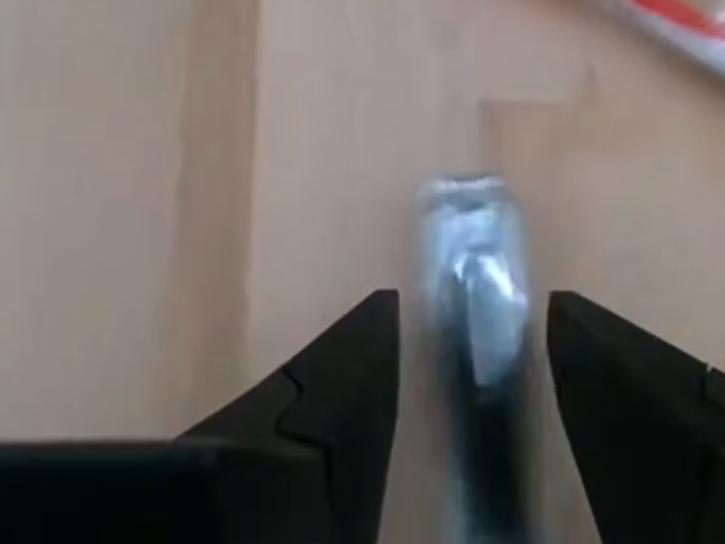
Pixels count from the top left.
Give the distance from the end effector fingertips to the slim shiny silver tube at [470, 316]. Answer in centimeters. The fingertips are 0.2 cm from the slim shiny silver tube at [470, 316].
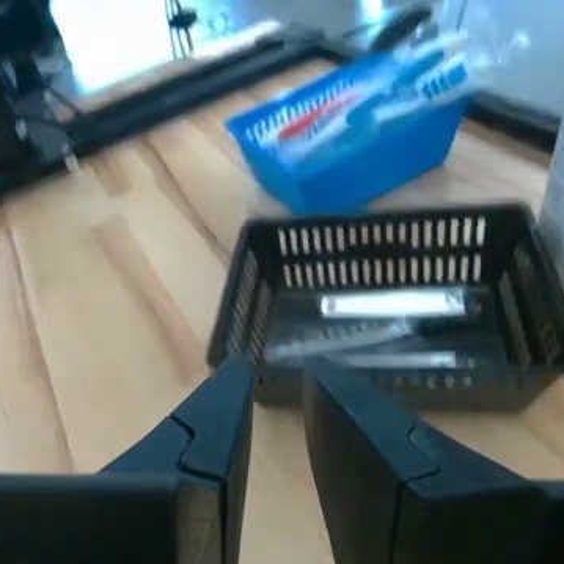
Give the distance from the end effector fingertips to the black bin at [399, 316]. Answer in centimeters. The fingertips are 19.1 cm from the black bin at [399, 316].
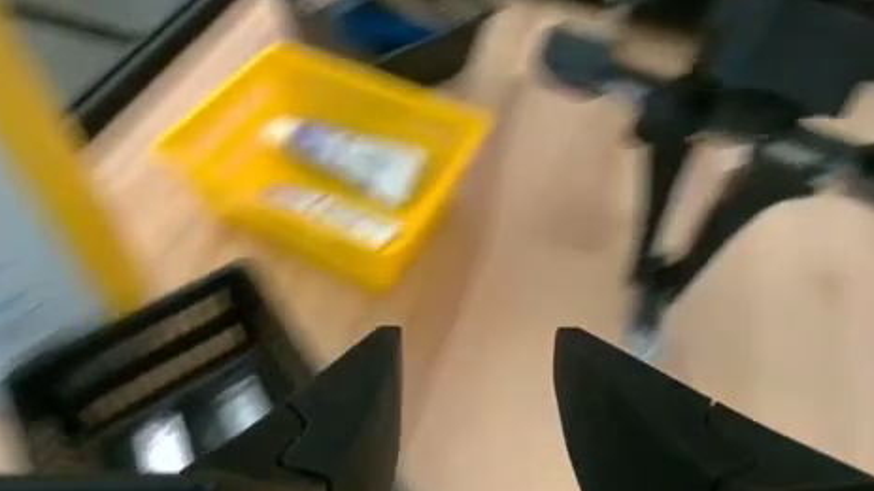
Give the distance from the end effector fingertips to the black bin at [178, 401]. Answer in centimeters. The fingertips are 23.1 cm from the black bin at [178, 401].
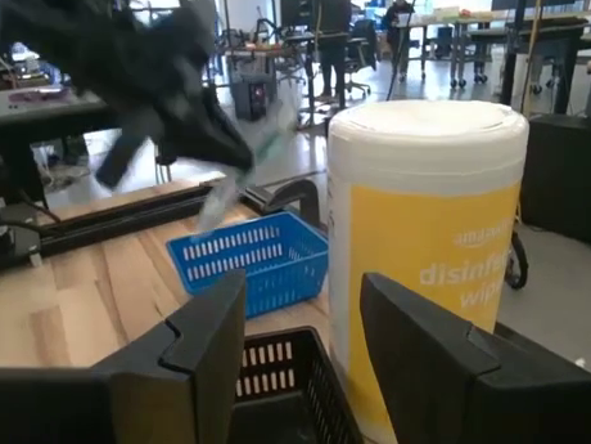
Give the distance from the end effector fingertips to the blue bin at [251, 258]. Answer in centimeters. The fingertips are 40.0 cm from the blue bin at [251, 258].
